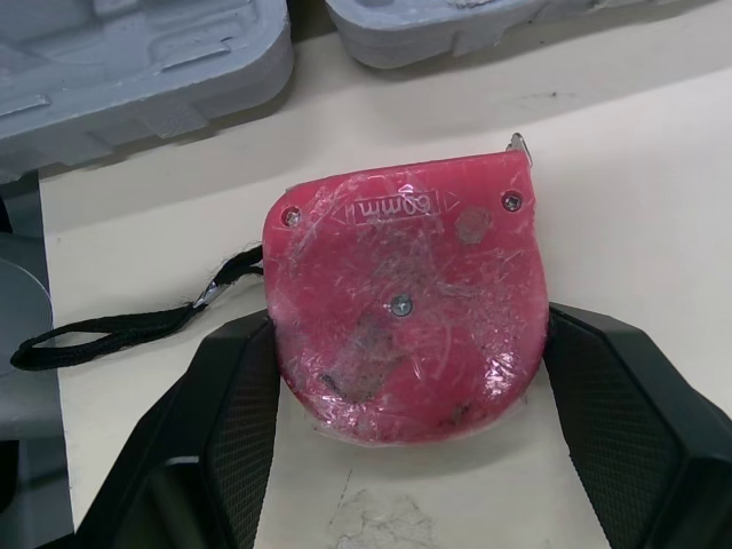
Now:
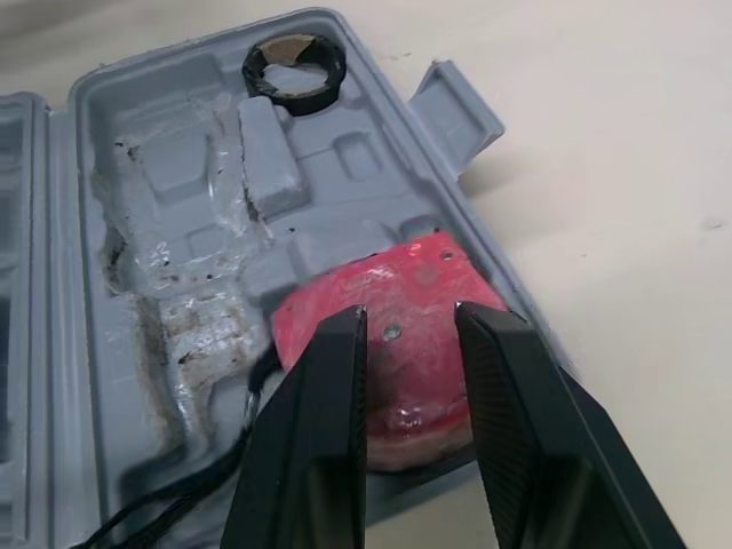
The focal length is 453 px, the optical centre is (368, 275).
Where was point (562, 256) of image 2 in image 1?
out of view
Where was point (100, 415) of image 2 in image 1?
out of view
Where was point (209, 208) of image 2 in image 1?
out of view
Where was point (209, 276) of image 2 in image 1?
out of view
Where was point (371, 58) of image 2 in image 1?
out of view
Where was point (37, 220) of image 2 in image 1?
out of view
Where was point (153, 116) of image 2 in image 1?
out of view
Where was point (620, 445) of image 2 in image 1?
on the gripper
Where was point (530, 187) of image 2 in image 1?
out of view
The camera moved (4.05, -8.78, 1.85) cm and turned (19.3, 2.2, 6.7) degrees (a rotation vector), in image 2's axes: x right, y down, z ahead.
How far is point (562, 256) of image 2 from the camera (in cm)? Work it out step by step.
Same point in image 1: out of view, so can't triangulate
Depth ≈ 15.0 cm
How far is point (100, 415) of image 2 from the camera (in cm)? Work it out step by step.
Same point in image 1: out of view, so can't triangulate
Depth ≈ 11.9 cm
